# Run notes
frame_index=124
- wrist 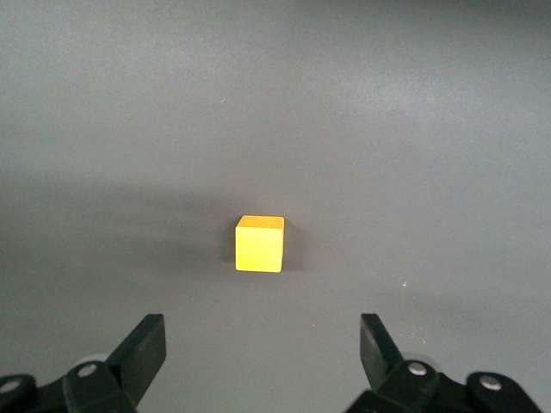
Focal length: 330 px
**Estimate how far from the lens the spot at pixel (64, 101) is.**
379 mm

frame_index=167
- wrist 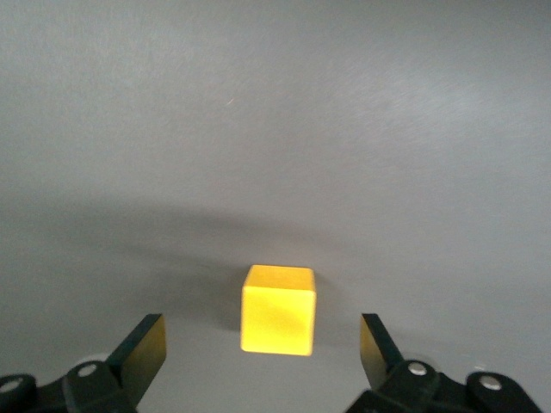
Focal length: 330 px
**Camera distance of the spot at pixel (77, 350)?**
299 mm

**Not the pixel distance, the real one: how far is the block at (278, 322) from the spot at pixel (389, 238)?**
115 mm

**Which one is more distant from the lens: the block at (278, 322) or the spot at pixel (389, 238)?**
The spot at pixel (389, 238)

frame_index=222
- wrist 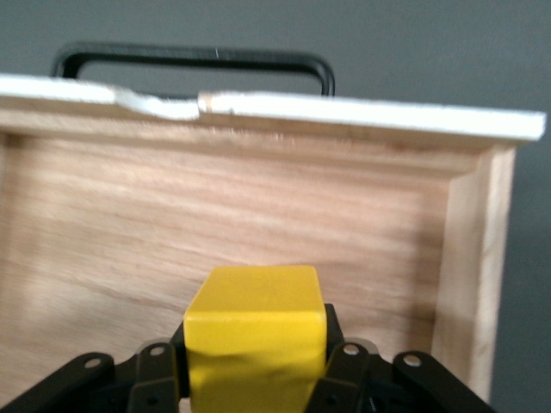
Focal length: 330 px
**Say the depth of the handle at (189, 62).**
192 mm

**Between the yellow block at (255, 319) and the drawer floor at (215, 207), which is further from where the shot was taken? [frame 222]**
The drawer floor

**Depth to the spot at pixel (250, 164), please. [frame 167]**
270 mm

